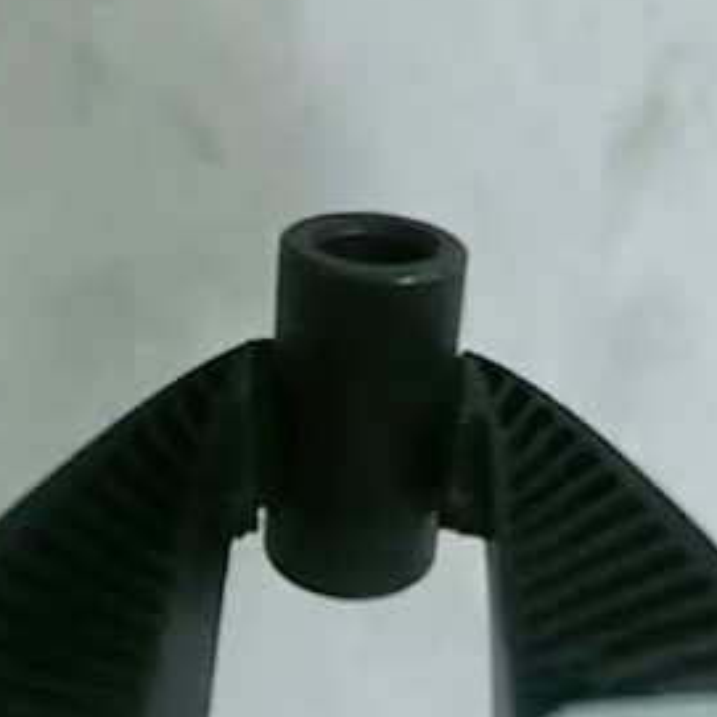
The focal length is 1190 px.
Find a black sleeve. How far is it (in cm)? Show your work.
Position in the image: (366, 374)
Endpoints: (344, 599), (381, 214)
Apparent size = √((381 - 344)² + (599 - 214)²) = 387 px
Actual size ≈ 4.3 cm
Depth = focal length · actual size / apparent size = 1190 · 4.3 / 387 = 13.2 cm
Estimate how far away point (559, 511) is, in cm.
10.4
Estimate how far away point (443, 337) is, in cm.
12.6
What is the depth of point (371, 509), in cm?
12.9
